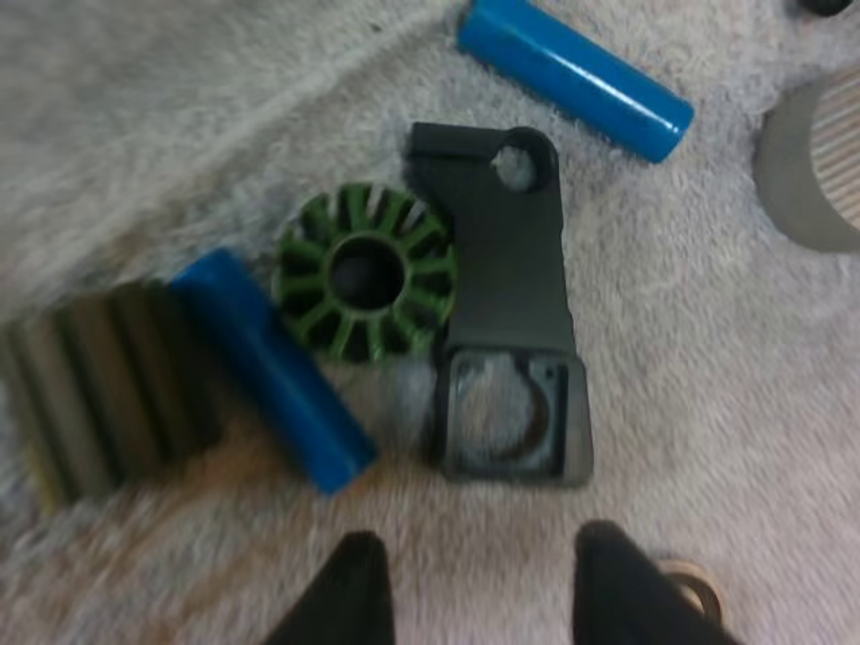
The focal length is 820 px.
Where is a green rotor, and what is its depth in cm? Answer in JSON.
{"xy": [367, 277], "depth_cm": 17.5}
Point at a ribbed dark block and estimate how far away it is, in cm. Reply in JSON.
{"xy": [101, 389], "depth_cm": 16.7}
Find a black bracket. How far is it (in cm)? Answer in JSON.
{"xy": [503, 309], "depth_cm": 19.8}
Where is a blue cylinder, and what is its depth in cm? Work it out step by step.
Position in the image: (277, 370)
Endpoints: (197, 262), (353, 477)
Span in pixels = sqrt((353 - 197)^2 + (477 - 262)^2) = 266 px
Actual span: about 6.1 cm
Distance from the camera = focal length * actual span / span in pixels = 820 * 6.1 / 266 = 18.8 cm
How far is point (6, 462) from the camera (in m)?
0.193
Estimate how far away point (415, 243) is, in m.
0.172
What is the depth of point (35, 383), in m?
0.165
